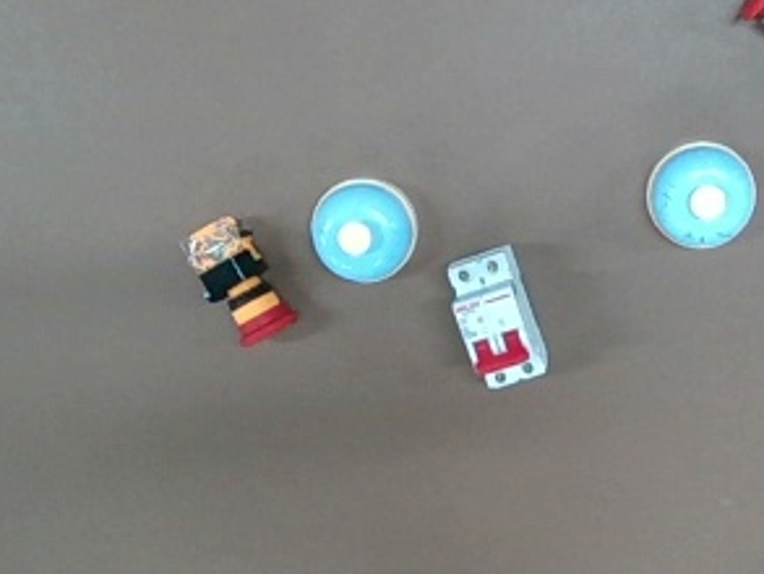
(1) Rotate the picture 90 degrees clockwise: which edge, bottom or top, is the small orange-and-black component at pixel (225,256) now closer to?
Solution: Top.
(2) To move the view from the small orange-and-black component at pixel (225,256) over to the glossy light-blue dome-shaped bell at pixel (363,225), should the camera pan right or left?
Solution: Right.
